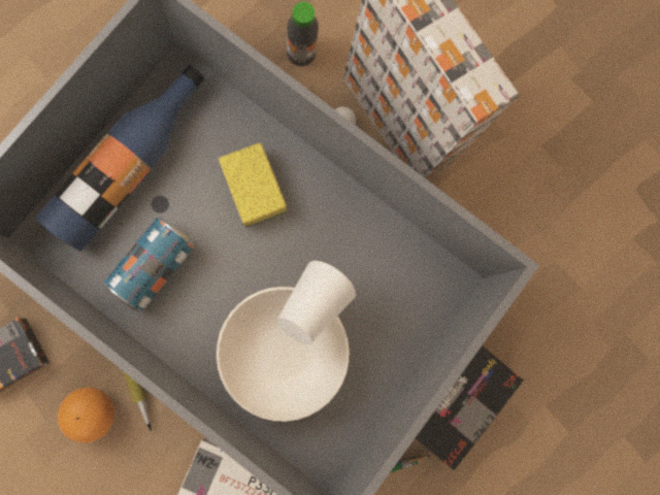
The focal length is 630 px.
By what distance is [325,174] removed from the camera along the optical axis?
0.933 m

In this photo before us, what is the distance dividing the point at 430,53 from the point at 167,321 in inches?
20.14

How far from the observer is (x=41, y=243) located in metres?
0.890

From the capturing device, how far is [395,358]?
906mm

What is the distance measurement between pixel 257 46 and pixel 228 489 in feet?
2.110

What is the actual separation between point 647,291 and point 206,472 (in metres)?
0.688

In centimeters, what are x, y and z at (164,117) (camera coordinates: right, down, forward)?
(-23.1, -18.2, 86.8)

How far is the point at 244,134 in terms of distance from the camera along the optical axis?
3.059ft

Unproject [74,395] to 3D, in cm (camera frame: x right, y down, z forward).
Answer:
(-33.7, 19.5, 81.7)

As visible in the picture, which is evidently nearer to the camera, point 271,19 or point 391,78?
point 391,78

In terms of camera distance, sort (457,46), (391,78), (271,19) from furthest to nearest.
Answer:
(271,19)
(391,78)
(457,46)

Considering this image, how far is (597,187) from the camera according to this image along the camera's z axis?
964 mm

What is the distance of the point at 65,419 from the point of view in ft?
2.638

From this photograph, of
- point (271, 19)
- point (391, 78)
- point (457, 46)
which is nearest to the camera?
point (457, 46)

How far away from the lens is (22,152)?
76.9cm

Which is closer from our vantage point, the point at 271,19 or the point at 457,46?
the point at 457,46

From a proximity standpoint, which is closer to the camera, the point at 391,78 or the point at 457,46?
the point at 457,46

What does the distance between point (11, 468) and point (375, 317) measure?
0.548 m

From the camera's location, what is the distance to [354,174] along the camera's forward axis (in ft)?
3.004

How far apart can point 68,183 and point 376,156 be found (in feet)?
1.366

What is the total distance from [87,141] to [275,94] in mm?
293

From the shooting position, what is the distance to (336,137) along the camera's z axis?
82.3cm

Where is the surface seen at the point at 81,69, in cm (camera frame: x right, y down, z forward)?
(-30.6, -22.0, 76.4)
